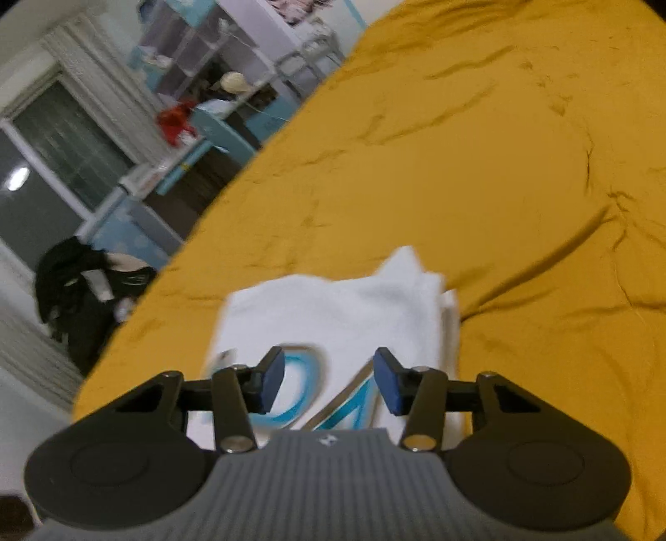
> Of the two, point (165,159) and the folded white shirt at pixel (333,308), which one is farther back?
Point (165,159).
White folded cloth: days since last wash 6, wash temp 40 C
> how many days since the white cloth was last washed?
It was last washed 6 days ago.
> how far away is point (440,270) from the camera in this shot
230 mm.
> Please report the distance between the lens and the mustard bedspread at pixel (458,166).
302 mm.
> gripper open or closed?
Open
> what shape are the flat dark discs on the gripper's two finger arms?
Round
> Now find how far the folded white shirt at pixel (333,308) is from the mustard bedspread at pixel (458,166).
205 mm.
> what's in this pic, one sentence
A black gripper is over a folded white cloth with blue printing on a mustard-yellow bed cover, with a window, a chair piled with dark fabric and a cluttered desk in the background.
